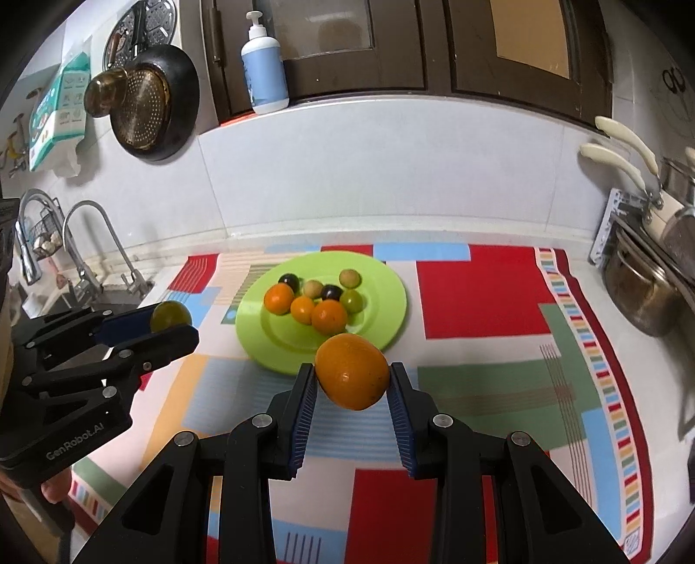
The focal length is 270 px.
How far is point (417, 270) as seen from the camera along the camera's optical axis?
0.389 m

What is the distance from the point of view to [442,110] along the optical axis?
284 millimetres

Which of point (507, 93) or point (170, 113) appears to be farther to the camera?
point (507, 93)

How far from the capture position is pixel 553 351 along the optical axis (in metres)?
0.255

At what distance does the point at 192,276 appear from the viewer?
1.442 feet

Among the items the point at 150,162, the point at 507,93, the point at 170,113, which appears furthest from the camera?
the point at 150,162

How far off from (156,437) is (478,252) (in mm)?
520

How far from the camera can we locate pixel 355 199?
39.8cm

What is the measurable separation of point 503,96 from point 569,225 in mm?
257

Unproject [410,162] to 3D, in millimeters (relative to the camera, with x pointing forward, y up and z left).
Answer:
(345, 197, -85)

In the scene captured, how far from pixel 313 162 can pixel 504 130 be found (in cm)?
29.0

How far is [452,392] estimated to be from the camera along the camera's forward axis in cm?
24.2

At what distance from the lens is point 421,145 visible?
1.066 feet

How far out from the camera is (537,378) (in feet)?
0.769

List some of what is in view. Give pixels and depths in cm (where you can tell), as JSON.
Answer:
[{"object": "green plate", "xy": [391, 313], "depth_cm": 31.1}, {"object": "steel pot", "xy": [639, 291]}]

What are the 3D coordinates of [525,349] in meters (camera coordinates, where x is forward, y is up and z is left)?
(0.265, -0.060, -0.206)

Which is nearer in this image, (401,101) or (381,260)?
(401,101)

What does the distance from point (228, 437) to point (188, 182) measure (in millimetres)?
486
